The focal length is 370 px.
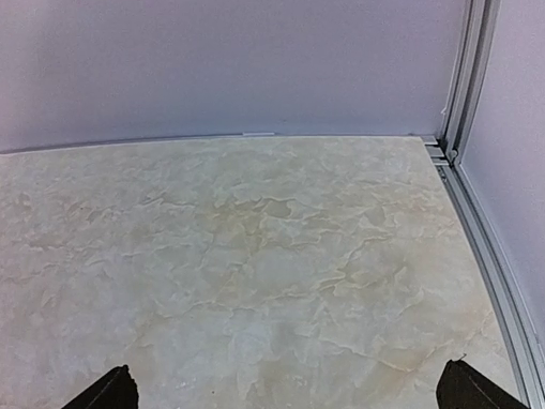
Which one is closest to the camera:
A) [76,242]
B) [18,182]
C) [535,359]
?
[535,359]

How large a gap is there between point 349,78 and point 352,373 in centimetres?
33.6

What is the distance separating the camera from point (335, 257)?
311 mm

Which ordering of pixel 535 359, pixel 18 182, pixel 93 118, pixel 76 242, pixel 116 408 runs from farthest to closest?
pixel 93 118 → pixel 18 182 → pixel 76 242 → pixel 535 359 → pixel 116 408

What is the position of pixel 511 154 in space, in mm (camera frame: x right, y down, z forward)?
(256, -54, 333)

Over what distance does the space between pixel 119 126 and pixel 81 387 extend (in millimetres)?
367

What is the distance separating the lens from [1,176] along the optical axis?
440 mm

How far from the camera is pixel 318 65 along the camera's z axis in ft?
1.36

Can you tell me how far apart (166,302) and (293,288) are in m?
0.10

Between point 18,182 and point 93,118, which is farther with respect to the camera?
point 93,118

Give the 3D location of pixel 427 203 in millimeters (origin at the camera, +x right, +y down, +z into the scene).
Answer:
(159, 0, 353)

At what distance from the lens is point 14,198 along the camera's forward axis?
39.9cm

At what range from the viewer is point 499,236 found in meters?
0.33

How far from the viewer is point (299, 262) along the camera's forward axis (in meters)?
0.31

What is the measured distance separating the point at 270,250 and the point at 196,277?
69 mm

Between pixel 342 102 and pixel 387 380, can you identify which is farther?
pixel 342 102

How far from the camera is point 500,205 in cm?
35.6

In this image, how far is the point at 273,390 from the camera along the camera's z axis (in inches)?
8.99

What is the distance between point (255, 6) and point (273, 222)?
0.24 m

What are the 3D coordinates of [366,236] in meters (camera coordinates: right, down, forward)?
(0.086, 0.029, 0.327)

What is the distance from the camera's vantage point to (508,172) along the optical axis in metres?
0.34

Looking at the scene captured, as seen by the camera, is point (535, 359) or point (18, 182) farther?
point (18, 182)

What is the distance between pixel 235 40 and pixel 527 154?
345 millimetres
